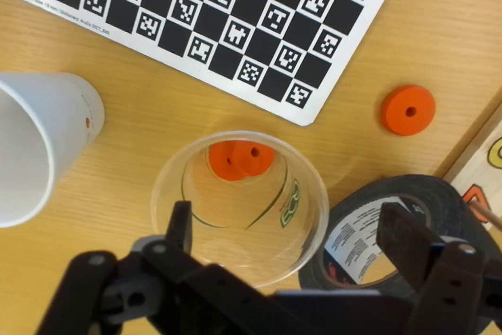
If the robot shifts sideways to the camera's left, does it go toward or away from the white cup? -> Toward
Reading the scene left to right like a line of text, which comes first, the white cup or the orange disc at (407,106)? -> The white cup
